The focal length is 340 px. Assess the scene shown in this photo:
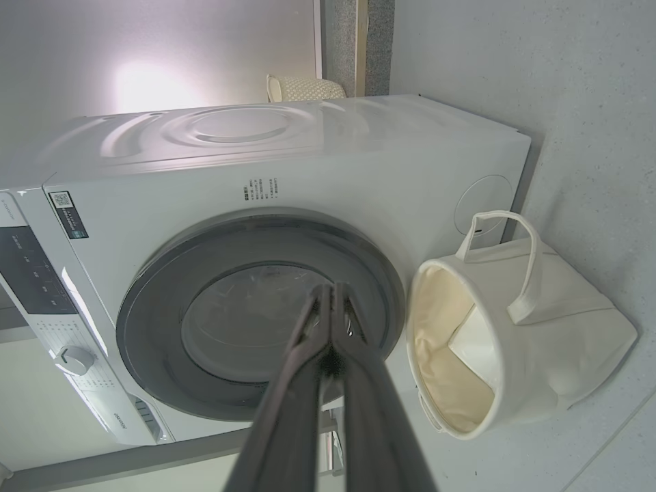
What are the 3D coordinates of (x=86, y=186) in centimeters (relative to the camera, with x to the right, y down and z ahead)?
(-30.1, -7.3, 41.5)

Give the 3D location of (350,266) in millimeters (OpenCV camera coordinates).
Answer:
(35, 33, 525)

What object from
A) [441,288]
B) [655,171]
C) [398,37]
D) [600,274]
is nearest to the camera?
[655,171]

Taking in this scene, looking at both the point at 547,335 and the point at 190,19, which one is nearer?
the point at 547,335

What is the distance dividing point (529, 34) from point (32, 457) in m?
2.89

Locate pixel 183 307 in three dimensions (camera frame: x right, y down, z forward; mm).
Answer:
(-227, 96, 528)

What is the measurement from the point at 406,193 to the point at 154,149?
38.9 centimetres

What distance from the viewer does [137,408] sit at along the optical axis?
0.65 metres

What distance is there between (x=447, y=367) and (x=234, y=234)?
495mm

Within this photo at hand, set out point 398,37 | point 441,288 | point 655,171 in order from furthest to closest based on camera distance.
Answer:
point 398,37 → point 441,288 → point 655,171

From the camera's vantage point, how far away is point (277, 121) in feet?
2.05

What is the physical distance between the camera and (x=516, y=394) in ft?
1.28

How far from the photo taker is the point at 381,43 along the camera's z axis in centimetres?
98.7

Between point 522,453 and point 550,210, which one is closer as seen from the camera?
point 550,210

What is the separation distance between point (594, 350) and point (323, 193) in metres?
0.41

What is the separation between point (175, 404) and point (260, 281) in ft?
0.94

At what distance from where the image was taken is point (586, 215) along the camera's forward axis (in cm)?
49.4

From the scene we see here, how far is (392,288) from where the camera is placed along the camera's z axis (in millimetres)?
548

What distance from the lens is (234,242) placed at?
464 mm

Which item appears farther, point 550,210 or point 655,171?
point 550,210

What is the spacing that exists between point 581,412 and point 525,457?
0.23 m

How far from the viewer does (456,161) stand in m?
0.50

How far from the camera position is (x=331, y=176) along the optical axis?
1.549 ft
